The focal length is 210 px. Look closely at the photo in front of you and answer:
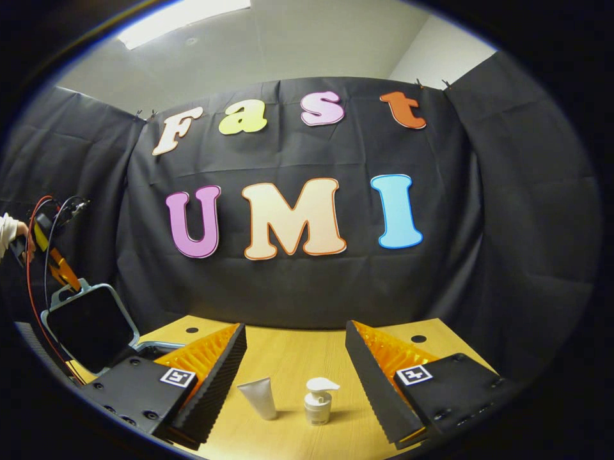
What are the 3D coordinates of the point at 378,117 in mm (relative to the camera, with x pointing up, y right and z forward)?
(698, 395, 926)

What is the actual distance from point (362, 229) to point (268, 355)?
628 mm

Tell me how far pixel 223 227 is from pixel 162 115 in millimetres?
1437

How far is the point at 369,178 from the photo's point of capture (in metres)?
0.830

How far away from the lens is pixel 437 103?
0.913m

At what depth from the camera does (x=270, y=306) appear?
791mm

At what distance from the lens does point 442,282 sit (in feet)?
2.384

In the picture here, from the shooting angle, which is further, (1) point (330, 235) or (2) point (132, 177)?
(2) point (132, 177)

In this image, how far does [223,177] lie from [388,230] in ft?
2.517

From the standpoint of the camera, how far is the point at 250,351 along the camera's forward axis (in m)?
0.608

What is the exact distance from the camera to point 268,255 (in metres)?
0.785

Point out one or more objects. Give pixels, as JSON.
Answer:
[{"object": "small pump bottle", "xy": [320, 401]}, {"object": "white tube", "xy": [261, 397]}]

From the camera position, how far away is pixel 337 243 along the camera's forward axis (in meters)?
0.761

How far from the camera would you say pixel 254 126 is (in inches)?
38.39

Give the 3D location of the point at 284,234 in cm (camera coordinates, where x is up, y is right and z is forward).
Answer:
(-2.1, -8.7, 79.1)

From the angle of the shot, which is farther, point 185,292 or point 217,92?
point 217,92

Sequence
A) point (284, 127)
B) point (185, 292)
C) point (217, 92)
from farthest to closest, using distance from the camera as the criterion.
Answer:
point (217, 92)
point (284, 127)
point (185, 292)

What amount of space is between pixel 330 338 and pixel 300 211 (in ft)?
1.902
